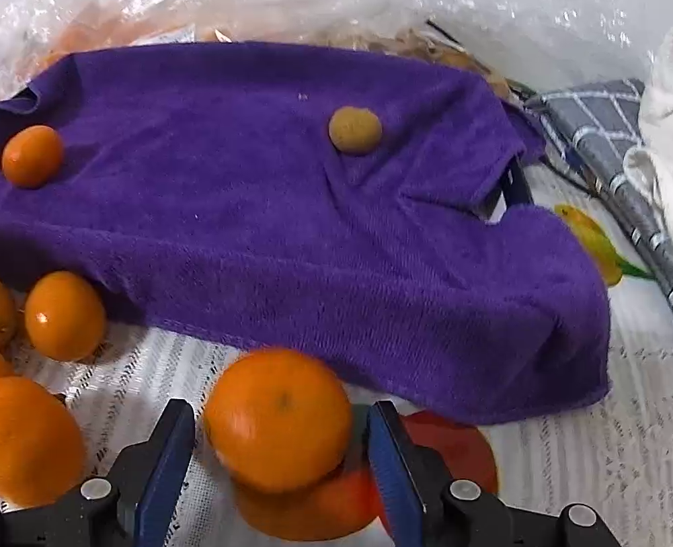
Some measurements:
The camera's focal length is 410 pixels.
Input: Compare the depth of the point at (559, 67) and the point at (528, 240); which is closer to the camera?
Output: the point at (528, 240)
Input: Compare the depth of the point at (59, 278) and the point at (542, 54); which is closer to the camera?
Output: the point at (59, 278)
Input: Taking 0.2 m as the threshold, is the point at (13, 83) beyond it from the camera? Yes or no?
Output: yes
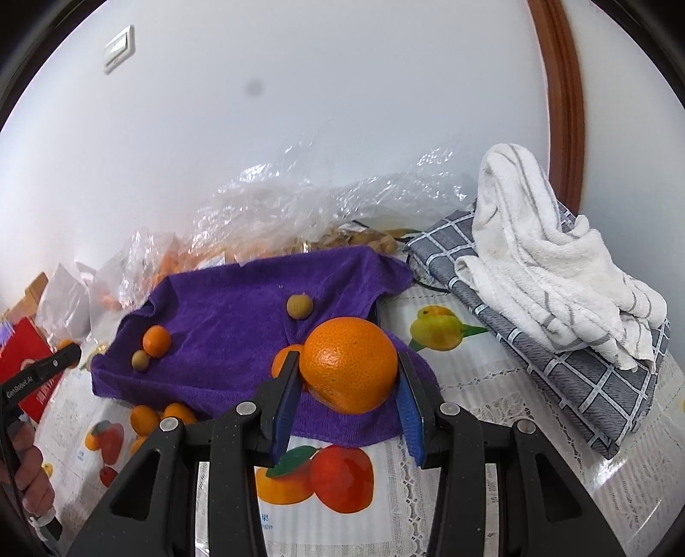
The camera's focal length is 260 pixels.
Input: Compare the depth of the point at (552, 222) and the point at (171, 314); which is closer to the camera?
Output: the point at (552, 222)
Input: Compare the depth of the point at (516, 446) and the point at (386, 496); which is closer to the camera?
Output: the point at (516, 446)
Input: Taking 0.1 m as the threshold, is the point at (349, 434) beyond it from the camera? Yes or no?
Output: yes
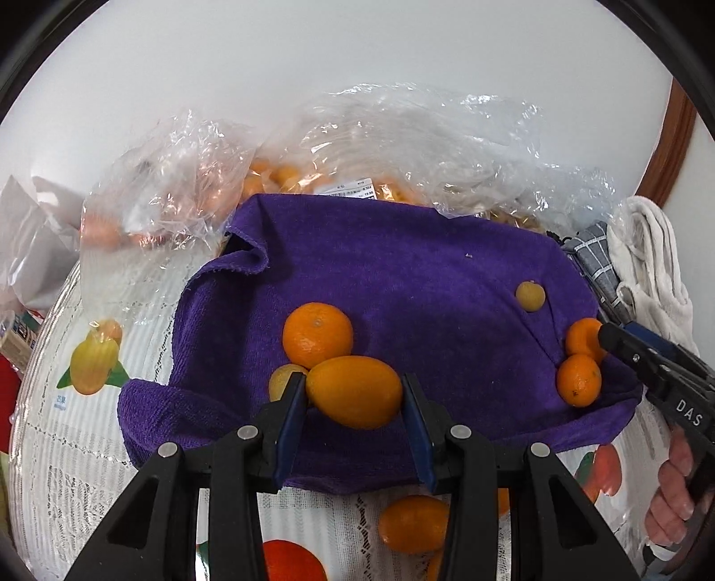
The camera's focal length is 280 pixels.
Input: Compare the depth of the point at (448, 279) and the point at (245, 295); which is closer to the camera?
Output: the point at (245, 295)
Input: Compare the depth of the point at (373, 316) and the point at (432, 158); which is closer to the camera?
Output: the point at (373, 316)
Input: Taking 0.03 m as the threshold, is the point at (199, 478) beyond it from the camera? Yes or no?
Output: yes
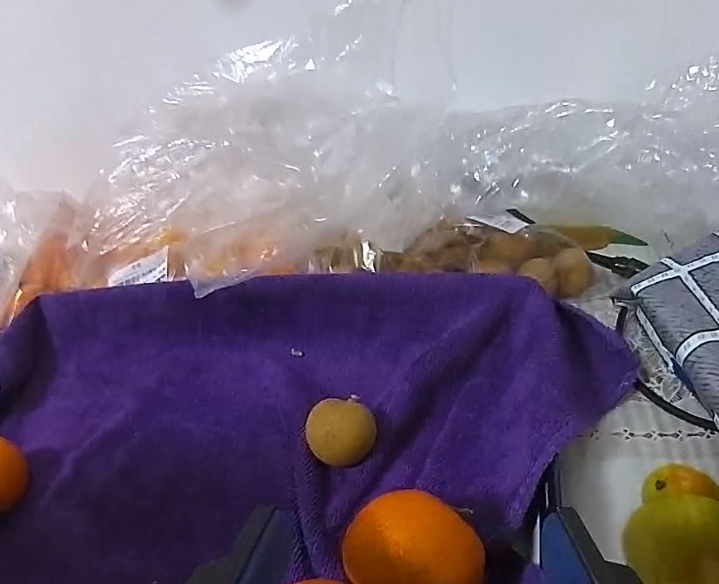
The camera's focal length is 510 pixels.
Input: Compare the depth of the point at (5, 165) and the point at (102, 287); which is closer to the camera?
Output: the point at (102, 287)
Input: Taking 0.4 m as the threshold, is the point at (689, 387) beyond it from the camera? Yes or no?
Output: no
